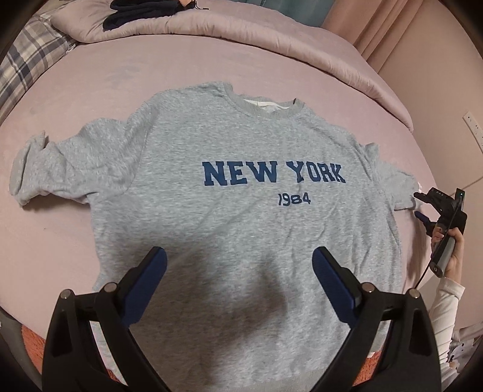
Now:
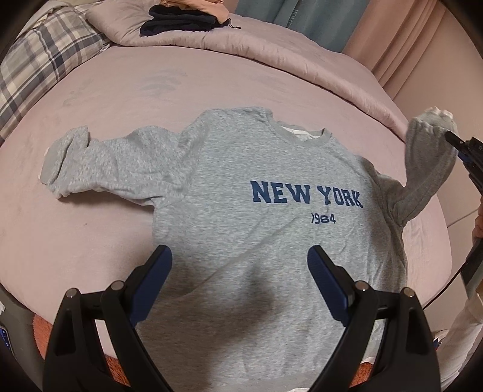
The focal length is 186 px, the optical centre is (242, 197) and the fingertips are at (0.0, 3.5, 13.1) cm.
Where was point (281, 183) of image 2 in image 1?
[240, 161]
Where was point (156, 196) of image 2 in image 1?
[90, 192]
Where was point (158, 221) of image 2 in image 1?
[93, 219]
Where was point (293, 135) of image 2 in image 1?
[257, 107]
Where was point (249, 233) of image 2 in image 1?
[199, 223]
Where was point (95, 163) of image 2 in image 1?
[43, 167]
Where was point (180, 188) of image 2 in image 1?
[122, 180]
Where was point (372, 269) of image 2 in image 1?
[358, 256]
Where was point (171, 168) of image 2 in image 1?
[113, 159]
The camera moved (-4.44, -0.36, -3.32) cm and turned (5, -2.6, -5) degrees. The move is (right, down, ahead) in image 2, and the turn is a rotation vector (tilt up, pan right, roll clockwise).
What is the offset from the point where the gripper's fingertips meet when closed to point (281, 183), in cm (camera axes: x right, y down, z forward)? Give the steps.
In image 1: (240, 161)
Lens distortion: small
With the camera's turn undone = (240, 161) rotated by (-5, 2.6, 5) degrees = (251, 178)
Parallax in x = 251 - 281 = -30 px
Pixels from centre = 251 - 242 = 9 px
Depth = (focal length × move right - pixels from centre × move ahead) / parallax = (186 × (-4.44) - 9 × (-3.32)) / (-30) = (-825.84 - (-29.88)) / (-30) = -795.96 / (-30) = 26.5 cm
Right of the camera = (x - centre x) × depth / focal length = (281 - 242) × 26.5 / 186 = 5.6 cm
Down from the camera = (y - centre y) × depth / focal length = (183 - 197) × 26.5 / 186 = -2.0 cm
From the fingertips = (right, down, depth) - fingertips = (5.6, -2.0, 26.5) - (0.0, 3.5, 13.1) = (5.6, -5.5, 13.4) cm
If I closed now, would that point be between the fingertips? no
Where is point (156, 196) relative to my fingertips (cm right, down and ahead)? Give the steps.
In image 1: (90, 192)
Lens distortion: too large to triangulate
Estimated depth ≈ 16.3 cm
Right of the camera ≈ -8.2 cm
Down from the camera ≈ -0.1 cm
From the fingertips = (right, down, depth) - fingertips = (-8.2, -0.1, 16.3) - (0.0, 3.5, 13.1) = (-8.2, -3.6, 3.2) cm
If I closed now, would that point be between the fingertips? no
